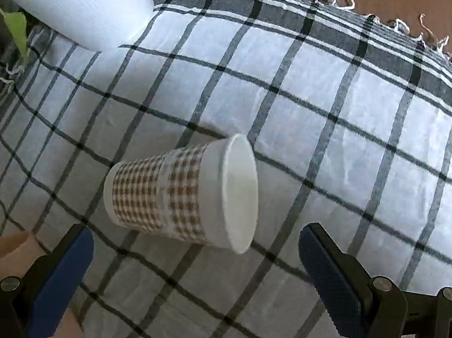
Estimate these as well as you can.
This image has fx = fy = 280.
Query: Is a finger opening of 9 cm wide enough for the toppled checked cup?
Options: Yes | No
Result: Yes
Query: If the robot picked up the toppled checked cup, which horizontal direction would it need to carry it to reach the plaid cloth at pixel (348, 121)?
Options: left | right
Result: right
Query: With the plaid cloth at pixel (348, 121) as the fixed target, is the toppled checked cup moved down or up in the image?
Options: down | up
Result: up
